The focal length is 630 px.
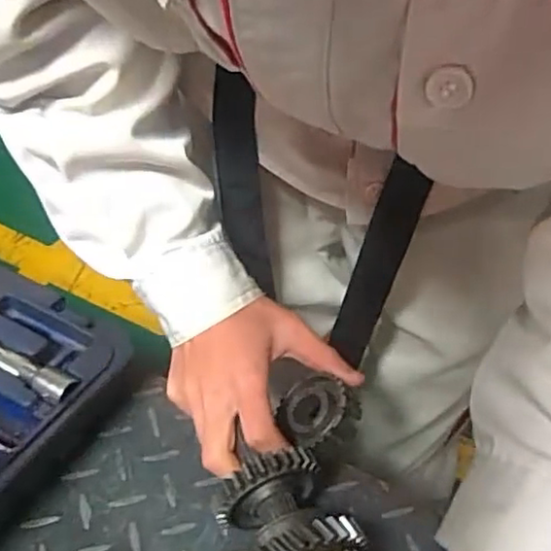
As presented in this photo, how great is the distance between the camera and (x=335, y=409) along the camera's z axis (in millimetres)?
393

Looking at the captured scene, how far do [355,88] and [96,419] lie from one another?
0.307 m

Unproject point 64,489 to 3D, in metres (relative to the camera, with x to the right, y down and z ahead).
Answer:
(-0.138, 0.141, 0.405)

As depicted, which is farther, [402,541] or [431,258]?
[431,258]

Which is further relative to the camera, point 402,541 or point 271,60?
point 402,541

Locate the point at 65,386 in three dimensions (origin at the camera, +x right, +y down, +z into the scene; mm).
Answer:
(-133, 71, 398)

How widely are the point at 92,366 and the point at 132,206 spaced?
0.109m

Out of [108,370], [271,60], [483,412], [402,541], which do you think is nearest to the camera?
[271,60]

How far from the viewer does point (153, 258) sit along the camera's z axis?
42.0 centimetres

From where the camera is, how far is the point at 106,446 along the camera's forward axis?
430mm

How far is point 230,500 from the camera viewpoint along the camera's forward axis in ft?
1.145

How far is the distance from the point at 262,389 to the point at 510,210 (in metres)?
0.222

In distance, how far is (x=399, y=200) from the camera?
1.422 ft

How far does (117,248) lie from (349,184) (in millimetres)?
163

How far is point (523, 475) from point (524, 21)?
0.586 feet

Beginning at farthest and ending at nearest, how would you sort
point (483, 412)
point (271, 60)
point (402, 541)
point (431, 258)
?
point (431, 258), point (402, 541), point (483, 412), point (271, 60)

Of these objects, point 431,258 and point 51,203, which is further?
point 431,258

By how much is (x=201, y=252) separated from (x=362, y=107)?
0.650 ft

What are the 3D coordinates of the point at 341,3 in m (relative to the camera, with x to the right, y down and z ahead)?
(0.021, -0.086, 0.211)

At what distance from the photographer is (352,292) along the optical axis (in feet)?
1.578

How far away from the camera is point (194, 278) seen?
419 mm

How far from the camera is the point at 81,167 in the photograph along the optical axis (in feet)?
1.298

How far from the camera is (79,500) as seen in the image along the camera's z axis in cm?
39.9
